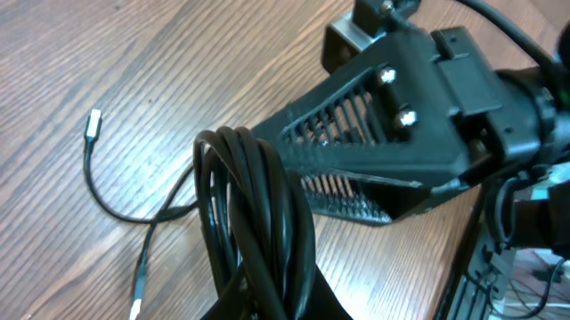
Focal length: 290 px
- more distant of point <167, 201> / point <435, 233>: point <435, 233>
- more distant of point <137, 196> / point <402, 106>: point <137, 196>
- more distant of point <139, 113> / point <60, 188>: point <139, 113>
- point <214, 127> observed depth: 0.322 meters
